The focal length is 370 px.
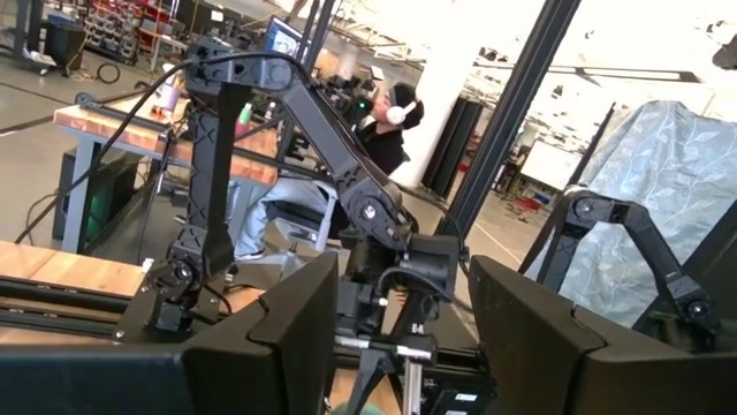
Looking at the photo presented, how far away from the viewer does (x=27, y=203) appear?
7.295ft

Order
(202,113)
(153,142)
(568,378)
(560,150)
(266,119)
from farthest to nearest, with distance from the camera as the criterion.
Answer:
(560,150), (266,119), (153,142), (202,113), (568,378)

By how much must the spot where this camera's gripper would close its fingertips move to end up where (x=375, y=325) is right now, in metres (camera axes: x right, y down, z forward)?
(-0.004, 0.104, 0.288)

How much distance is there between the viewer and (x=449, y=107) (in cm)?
421.2

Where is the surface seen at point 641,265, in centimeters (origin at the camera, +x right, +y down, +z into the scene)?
(137.0, 27.9, 186.2)

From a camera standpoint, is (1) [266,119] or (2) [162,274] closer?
(2) [162,274]

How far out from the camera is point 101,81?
481.1 centimetres

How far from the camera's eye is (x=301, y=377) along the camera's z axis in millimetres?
69

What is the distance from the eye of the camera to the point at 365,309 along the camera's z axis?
395 mm

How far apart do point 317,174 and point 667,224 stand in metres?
1.67

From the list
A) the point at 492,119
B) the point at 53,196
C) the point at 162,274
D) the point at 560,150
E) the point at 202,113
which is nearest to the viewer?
the point at 202,113

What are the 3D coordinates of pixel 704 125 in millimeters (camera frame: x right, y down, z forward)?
(1550, -396, 1713)

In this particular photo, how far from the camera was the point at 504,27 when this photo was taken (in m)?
4.02

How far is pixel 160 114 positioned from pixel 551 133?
3.97 meters

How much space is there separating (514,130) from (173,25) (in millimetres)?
5389

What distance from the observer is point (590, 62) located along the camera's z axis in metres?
3.73

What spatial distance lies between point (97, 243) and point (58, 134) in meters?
2.40

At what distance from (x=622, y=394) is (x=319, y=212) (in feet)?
6.42

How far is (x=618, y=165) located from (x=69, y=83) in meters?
5.99

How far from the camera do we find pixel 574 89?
4086mm

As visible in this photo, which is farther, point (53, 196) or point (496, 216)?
point (496, 216)

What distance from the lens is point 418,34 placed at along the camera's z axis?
429.3 cm

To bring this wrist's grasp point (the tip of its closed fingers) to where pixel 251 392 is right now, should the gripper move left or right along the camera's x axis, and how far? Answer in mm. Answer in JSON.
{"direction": "left", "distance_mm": 25}

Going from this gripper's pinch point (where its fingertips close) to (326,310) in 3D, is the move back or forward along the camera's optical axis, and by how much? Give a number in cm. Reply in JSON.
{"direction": "back", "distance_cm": 2.3}

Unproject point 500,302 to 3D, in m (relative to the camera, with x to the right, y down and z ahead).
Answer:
(0.029, 0.021, 0.083)

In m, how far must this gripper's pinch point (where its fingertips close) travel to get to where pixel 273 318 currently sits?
0.05

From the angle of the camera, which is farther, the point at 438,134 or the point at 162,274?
the point at 438,134
